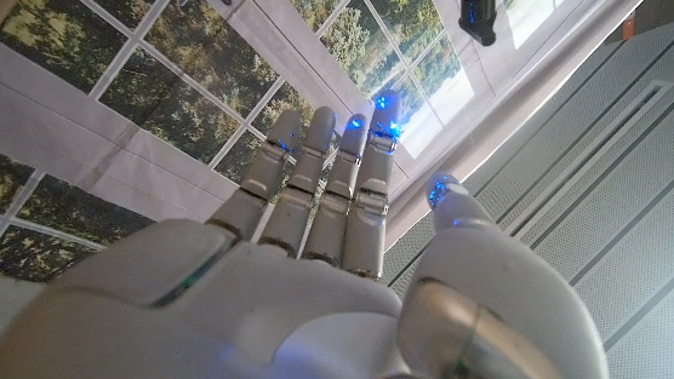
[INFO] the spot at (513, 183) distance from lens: 51.9 inches
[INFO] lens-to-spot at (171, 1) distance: 17.6 inches
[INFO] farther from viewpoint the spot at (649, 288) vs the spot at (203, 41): The spot at (649, 288)
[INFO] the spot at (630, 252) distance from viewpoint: 36.6 inches
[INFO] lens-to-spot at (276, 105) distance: 22.6 inches
